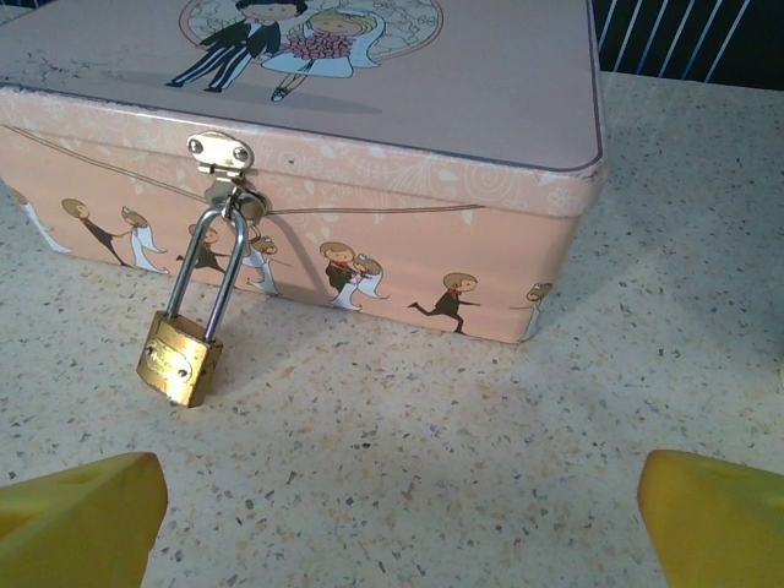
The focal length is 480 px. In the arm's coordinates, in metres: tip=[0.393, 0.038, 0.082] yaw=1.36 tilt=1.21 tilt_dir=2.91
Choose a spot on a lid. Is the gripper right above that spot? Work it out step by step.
Lid: pixel (488, 80)
Where the gripper would land: (389, 572)
Error right in the picture ≈ 0.032 m
Error up in the picture ≈ 0.141 m
Picture right, in the arm's axes = (cos(yaw), sin(yaw)) = (cos(1.36), sin(1.36)) = (0.209, 0.978)
Picture up, in the arm's axes = (-sin(yaw), cos(yaw)) = (-0.978, 0.209)
Move = error right * picture right + error up * picture up = 0.032 * (0.209, 0.978) + 0.141 * (-0.978, 0.209) = (-0.131, 0.061) m
Target = tip + move = (0.393, 0.038) + (-0.131, 0.061) = (0.262, 0.099) m
Distance to move = sqrt((-0.131)^2 + 0.061^2) = 0.145 m
Lined up (within 0.02 m)? 0.145 >= 0.02, so no
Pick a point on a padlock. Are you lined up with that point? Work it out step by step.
Padlock: pixel (180, 354)
Where the gripper would land: (389, 572)
Error right in the picture ≈ -0.076 m
Error up in the picture ≈ 0.064 m
Picture right, in the arm's axes = (cos(yaw), sin(yaw)) = (cos(1.36), sin(1.36)) = (0.209, 0.978)
Picture up, in the arm's axes = (-sin(yaw), cos(yaw)) = (-0.978, 0.209)
Move = error right * picture right + error up * picture up = -0.076 * (0.209, 0.978) + 0.064 * (-0.978, 0.209) = (-0.078, -0.061) m
Target = tip + move = (0.393, 0.038) + (-0.078, -0.061) = (0.315, -0.023) m
Distance to move = sqrt((-0.078)^2 + (-0.061)^2) = 0.099 m
Lined up (within 0.02 m)? 0.099 >= 0.02, so no
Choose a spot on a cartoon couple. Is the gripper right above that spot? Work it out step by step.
Cartoon couple: pixel (325, 48)
Where the gripper would land: (389, 572)
Error right in the picture ≈ -0.030 m
Error up in the picture ≈ 0.166 m
Picture right, in the arm's axes = (cos(yaw), sin(yaw)) = (cos(1.36), sin(1.36)) = (0.209, 0.978)
Picture up, in the arm's axes = (-sin(yaw), cos(yaw)) = (-0.978, 0.209)
Move = error right * picture right + error up * picture up = -0.030 * (0.209, 0.978) + 0.166 * (-0.978, 0.209) = (-0.169, 0.005) m
Target = tip + move = (0.393, 0.038) + (-0.169, 0.005) = (0.224, 0.043) m
Distance to move = sqrt((-0.169)^2 + 0.005^2) = 0.169 m
Lined up (within 0.02 m)? 0.169 >= 0.02, so no
